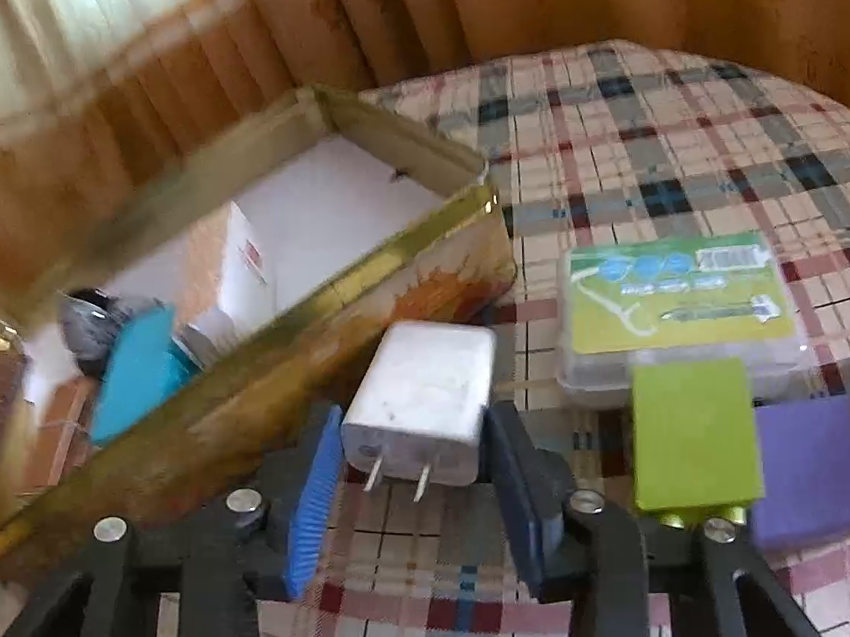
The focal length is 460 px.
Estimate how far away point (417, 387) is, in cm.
11.7
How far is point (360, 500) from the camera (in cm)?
14.1
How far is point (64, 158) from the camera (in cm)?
84.5
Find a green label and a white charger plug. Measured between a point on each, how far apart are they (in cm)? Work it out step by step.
Green label: at (668, 290), depth ≈ 12.2 cm
White charger plug: at (411, 422), depth ≈ 10.8 cm
Difference across the image ≈ 8.3 cm
Depth difference = 12.2 − 10.8 = 1.4 cm
Total distance = √(difference across the image² + depth difference²) = √(8.3² + 1.4²) = 8.4 cm
